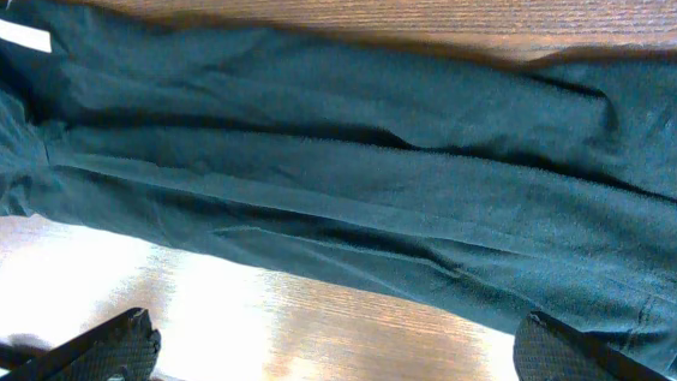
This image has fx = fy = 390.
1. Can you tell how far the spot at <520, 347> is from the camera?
9.5cm
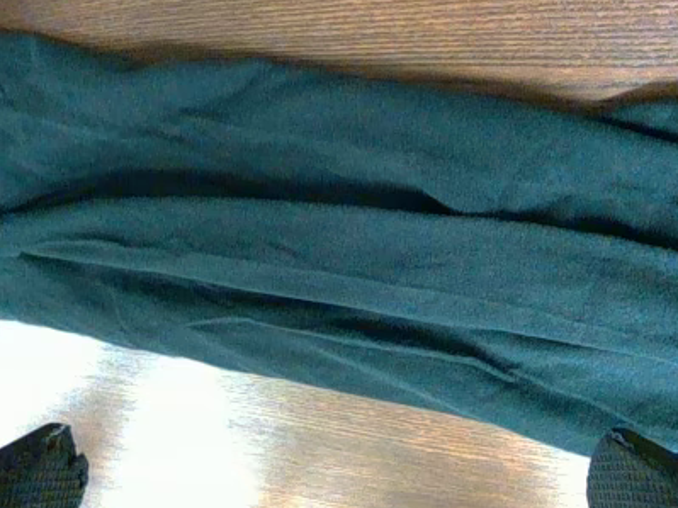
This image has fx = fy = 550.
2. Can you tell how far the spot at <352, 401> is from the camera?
32.5cm
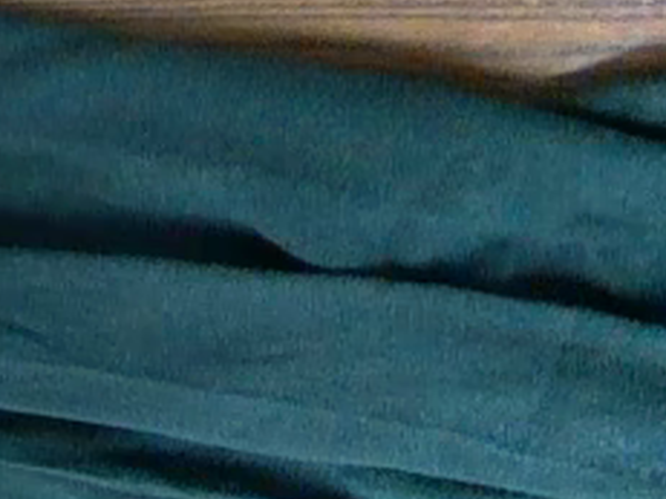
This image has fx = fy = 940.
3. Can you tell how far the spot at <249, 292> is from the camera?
26.4cm
